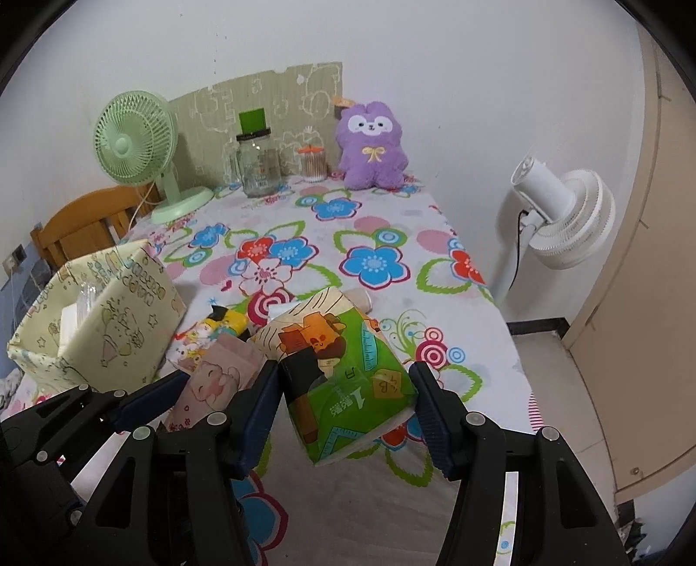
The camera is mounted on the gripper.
Operator: Check whether the width of the yellow cartoon tissue pack at (346, 388) is under 3 cm.
[a] No [b] Yes
Robot: [a]
Operator: Give me the range from the camera to the white floor fan at (569, 220).
[a] 42 cm [b] 29 cm [c] 20 cm [d] 62 cm
Robot: [a]
